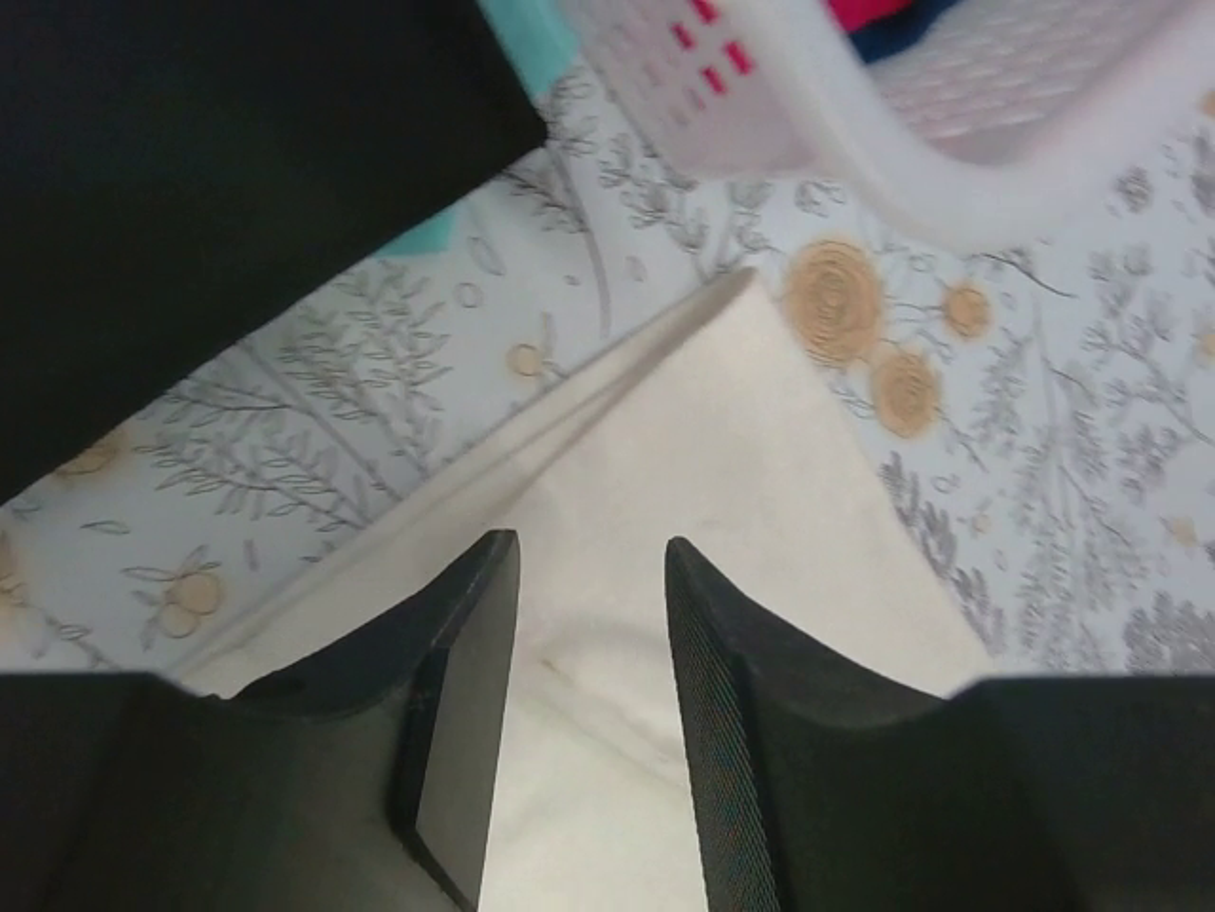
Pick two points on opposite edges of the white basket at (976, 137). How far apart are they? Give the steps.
True span ~ 11.4 cm
Opposite edges: (638, 126), (1168, 126)
Span in the image = 1168 - 638 = 530 px
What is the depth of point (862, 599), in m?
0.242
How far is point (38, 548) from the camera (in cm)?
16.1
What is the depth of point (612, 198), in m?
0.206
